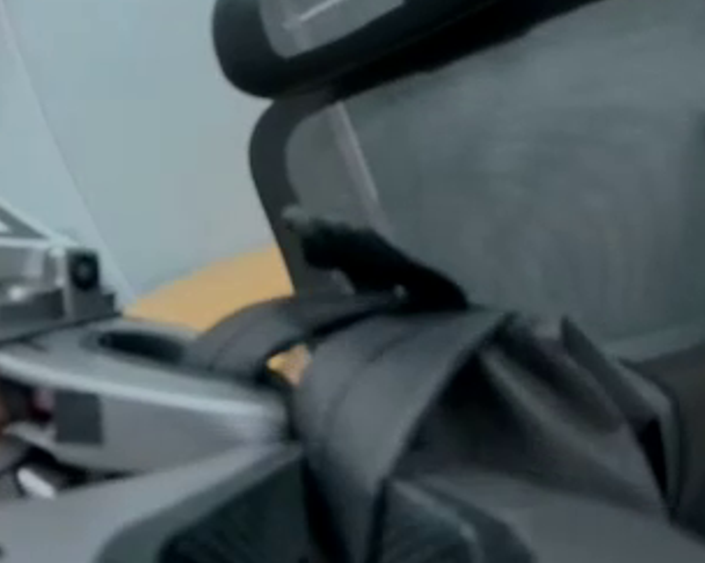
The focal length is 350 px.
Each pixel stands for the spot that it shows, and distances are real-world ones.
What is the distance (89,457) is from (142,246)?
1.30 m

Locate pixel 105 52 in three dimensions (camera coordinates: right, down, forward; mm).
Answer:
(-795, -763, 858)

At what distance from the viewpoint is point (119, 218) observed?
1.15 meters

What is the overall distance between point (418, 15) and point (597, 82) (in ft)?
0.44

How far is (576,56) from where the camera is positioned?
0.20 meters

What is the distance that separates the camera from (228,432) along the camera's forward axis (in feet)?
0.33

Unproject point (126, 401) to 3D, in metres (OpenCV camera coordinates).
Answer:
(-0.071, 0.039, 0.094)

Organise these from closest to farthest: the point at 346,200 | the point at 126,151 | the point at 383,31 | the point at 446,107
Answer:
the point at 383,31 < the point at 446,107 < the point at 346,200 < the point at 126,151

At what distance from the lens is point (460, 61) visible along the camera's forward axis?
0.25 m

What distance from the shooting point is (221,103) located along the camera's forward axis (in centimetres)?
88.6

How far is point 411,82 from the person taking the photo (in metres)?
0.28

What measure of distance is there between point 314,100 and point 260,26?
9.8cm

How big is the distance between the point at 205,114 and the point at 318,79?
2.638 ft

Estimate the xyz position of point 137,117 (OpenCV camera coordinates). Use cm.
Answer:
(-68.6, -53.9, 94.6)

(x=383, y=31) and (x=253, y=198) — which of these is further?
(x=253, y=198)

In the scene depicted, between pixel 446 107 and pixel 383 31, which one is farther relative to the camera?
pixel 446 107

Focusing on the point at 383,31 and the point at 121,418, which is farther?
the point at 383,31

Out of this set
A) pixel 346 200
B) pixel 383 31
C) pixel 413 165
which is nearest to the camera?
pixel 383 31

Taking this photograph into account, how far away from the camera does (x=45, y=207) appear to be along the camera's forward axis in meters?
1.21

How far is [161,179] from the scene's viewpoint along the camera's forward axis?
3.392 feet

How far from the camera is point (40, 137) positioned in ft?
3.46

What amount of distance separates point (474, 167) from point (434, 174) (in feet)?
0.12

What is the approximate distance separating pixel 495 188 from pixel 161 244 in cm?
119.8
